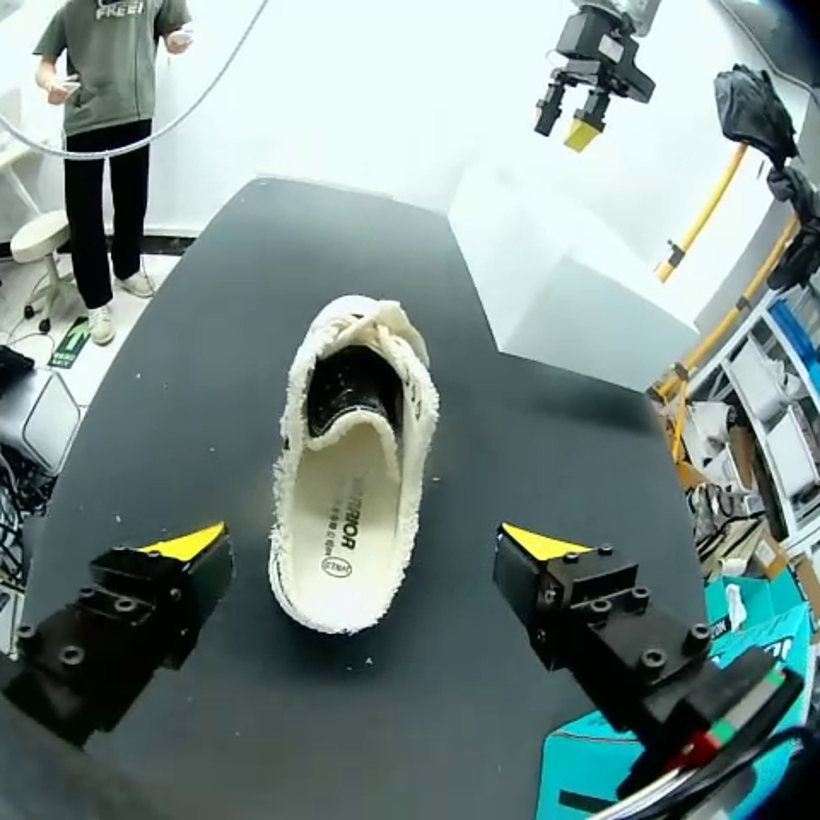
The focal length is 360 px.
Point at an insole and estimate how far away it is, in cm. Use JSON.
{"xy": [344, 513], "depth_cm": 21.3}
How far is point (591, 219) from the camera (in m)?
0.560
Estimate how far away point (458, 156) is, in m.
1.189
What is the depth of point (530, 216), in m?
0.332
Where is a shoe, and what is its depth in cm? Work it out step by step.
Location: (359, 419)
Endpoints: (282, 455), (422, 476)
Span in the image = √((422 - 282)² + (476 - 455)²) = 142 px
Actual span ≈ 7.3 cm
Depth = focal length × actual span / span in the image = 360 × 7.3 / 142 = 18.5 cm
